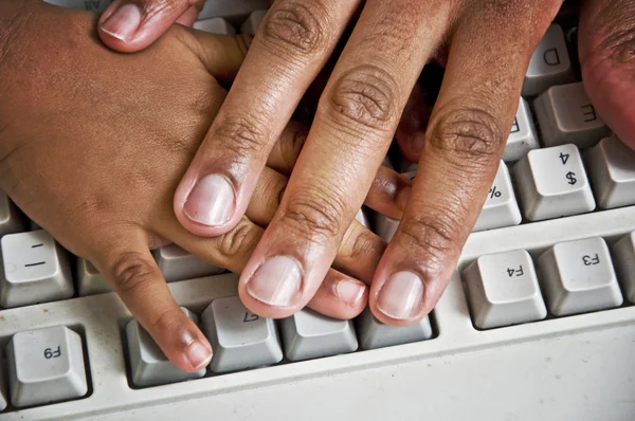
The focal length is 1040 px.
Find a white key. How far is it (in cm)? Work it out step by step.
Location: (579, 277)
Opposite edges: (538, 259), (621, 296)
Size in pixels = √((621 - 538)² + (296 - 259)²) = 91 px
Real size ≈ 2.2 cm
Depth = focal length · real size / size in pixels = 1040 · 2.2 / 91 = 25.1 cm
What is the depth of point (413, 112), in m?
0.278
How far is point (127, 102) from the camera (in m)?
0.264
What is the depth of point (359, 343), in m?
0.253
